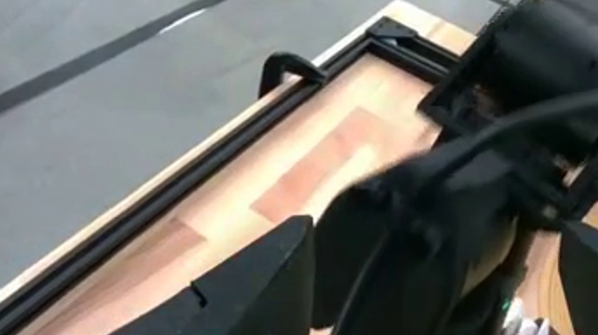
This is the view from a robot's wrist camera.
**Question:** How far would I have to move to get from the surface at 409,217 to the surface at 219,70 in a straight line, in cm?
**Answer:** 197.7 centimeters

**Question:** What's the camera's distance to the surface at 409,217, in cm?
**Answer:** It's roughly 19.2 centimeters from the lens.

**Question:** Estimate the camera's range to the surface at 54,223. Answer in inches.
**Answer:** 62.9 inches from the camera.

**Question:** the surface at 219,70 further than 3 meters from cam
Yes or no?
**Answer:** No

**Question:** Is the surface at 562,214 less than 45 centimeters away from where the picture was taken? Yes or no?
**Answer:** Yes

